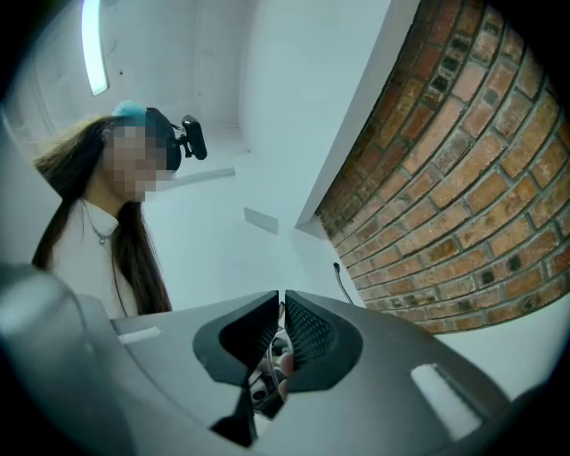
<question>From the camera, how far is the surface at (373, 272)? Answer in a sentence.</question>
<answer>The distance from the camera to the surface at (373, 272) is 468 mm.</answer>
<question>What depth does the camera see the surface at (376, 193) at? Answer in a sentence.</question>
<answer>From the look of it, the surface at (376, 193) is 401 mm from the camera.</answer>
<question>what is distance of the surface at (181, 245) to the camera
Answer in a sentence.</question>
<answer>The surface at (181, 245) is at a depth of 650 mm.</answer>
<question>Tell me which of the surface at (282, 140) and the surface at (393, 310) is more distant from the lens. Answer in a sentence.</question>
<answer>Of the surface at (282, 140) and the surface at (393, 310), the one sitting further away is the surface at (282, 140).</answer>
